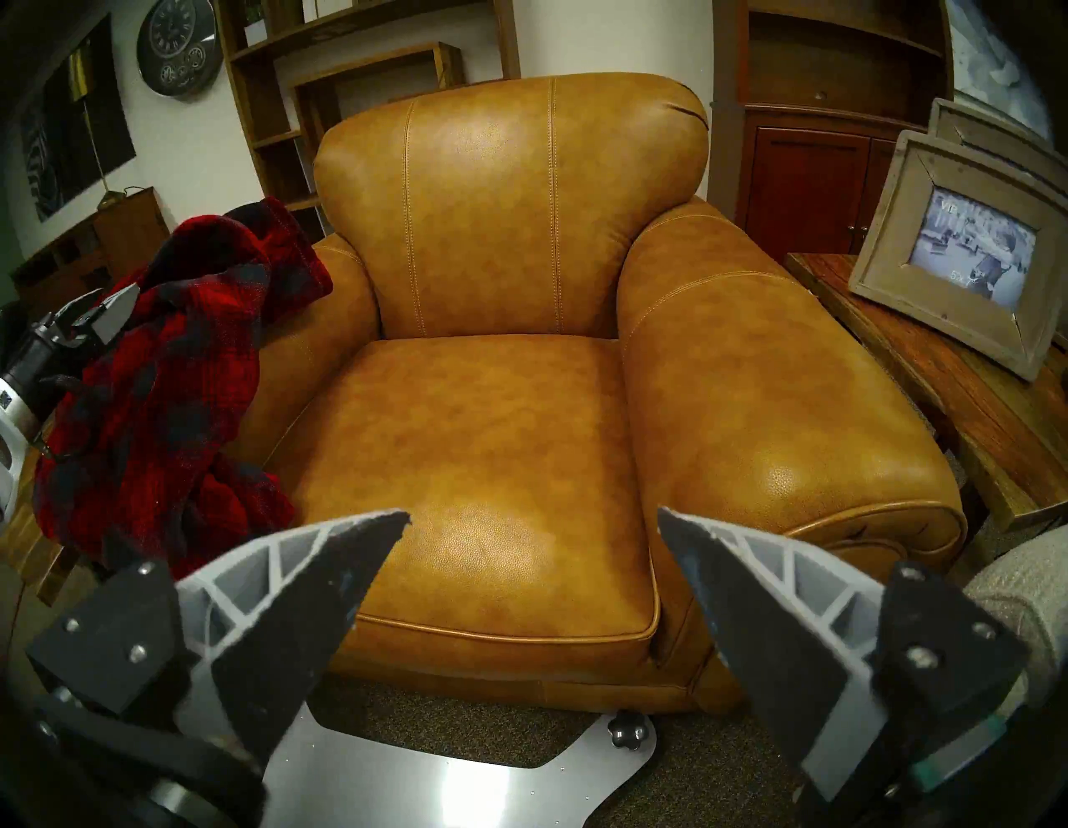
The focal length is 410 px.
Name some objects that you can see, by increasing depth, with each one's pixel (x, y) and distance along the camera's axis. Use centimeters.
brown leather armchair: [533, 339]; 72.6 cm
brown wooden cabinet: [880, 152]; 106.2 cm
brown wooden cabinet: [807, 188]; 120.3 cm
wooden bookshelf: [281, 154]; 158.4 cm

